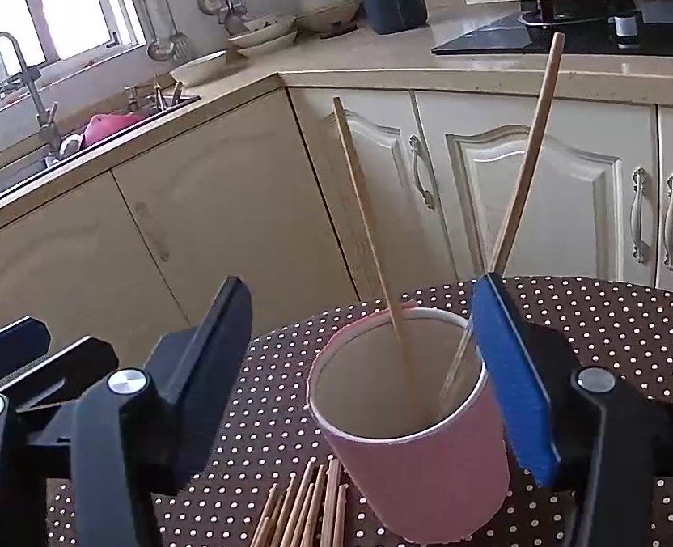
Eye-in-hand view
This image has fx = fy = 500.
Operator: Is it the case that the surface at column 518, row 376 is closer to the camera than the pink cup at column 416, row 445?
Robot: yes
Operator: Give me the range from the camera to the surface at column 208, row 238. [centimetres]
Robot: 107.3 cm
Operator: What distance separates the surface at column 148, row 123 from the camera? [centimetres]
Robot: 97.1 cm
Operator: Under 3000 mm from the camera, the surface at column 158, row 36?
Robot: yes
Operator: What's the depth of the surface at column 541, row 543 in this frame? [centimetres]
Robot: 22.0 cm
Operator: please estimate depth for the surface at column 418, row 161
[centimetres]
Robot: 84.9 cm
